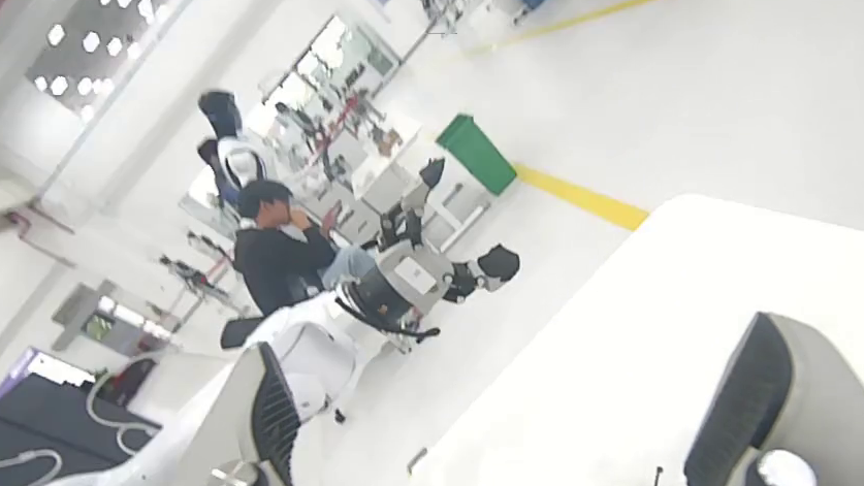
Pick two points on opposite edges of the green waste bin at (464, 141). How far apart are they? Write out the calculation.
True size ≈ 48.6 cm
Edges: (449, 125), (510, 182)
Apparent size = √((510 − 449)² + (182 − 125)²) = 83 px
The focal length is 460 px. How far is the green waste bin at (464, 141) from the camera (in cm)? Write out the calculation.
Distance from the camera = focal length × true size ÷ apparent size = 460 × 48.6 ÷ 83 = 269.3 cm
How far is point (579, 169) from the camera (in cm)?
233.4
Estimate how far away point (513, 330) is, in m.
1.931
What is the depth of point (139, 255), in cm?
584.2
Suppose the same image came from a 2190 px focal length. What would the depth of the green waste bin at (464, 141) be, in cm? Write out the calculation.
Distance from the camera = focal length × true size ÷ apparent size = 2190 × 48.6 ÷ 83 = 1282.3 cm
